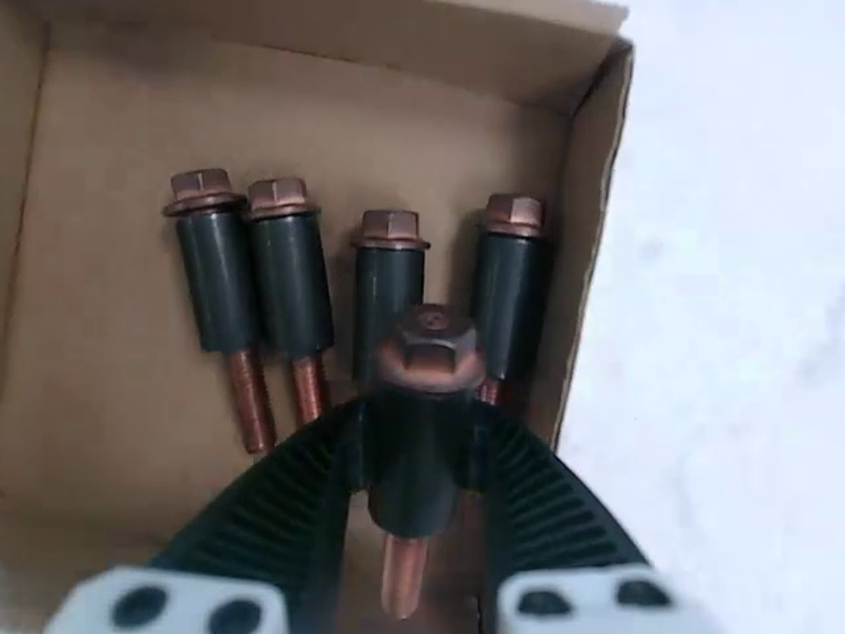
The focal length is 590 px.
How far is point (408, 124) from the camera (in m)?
0.163
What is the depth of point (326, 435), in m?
0.111
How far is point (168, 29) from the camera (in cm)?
16.3
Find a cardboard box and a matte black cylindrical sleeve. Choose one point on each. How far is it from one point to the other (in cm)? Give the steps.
Cardboard box: pixel (427, 106), depth ~ 16.2 cm
Matte black cylindrical sleeve: pixel (213, 238), depth ~ 15.2 cm
Difference in the image plane ~ 6.6 cm
Depth difference = 16.2 - 15.2 = 1.0 cm
Straight-line distance = sqrt(difference in the image plane**2 + depth difference**2) = sqrt(6.6**2 + 1.0**2) = 6.7 cm
